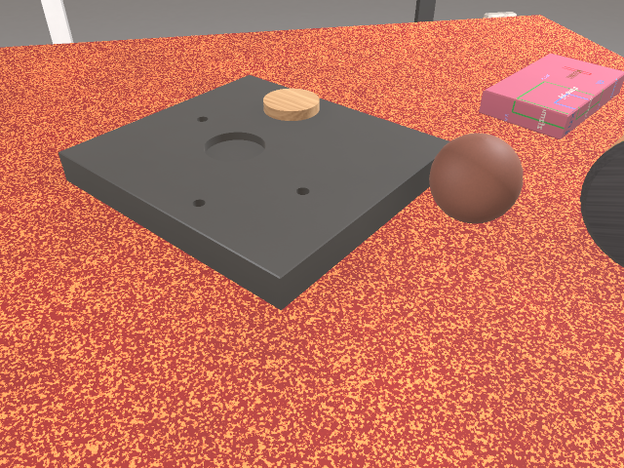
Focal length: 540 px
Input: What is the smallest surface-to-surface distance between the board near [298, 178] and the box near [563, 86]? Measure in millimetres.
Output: 79
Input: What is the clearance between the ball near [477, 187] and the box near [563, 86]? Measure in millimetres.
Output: 91
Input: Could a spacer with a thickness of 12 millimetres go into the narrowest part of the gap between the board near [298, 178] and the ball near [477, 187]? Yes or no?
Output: No
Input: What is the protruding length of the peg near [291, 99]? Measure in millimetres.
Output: 6
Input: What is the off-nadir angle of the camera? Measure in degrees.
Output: 53
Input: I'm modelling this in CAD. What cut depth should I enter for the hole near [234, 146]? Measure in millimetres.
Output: 5
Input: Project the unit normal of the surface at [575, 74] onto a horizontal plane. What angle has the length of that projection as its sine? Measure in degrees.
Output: 0
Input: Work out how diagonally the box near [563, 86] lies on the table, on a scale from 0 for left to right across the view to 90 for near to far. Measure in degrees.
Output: 47
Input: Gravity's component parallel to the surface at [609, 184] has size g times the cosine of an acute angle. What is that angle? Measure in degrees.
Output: 0
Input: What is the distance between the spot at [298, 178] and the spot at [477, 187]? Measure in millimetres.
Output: 84
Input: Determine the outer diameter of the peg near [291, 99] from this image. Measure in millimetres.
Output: 34
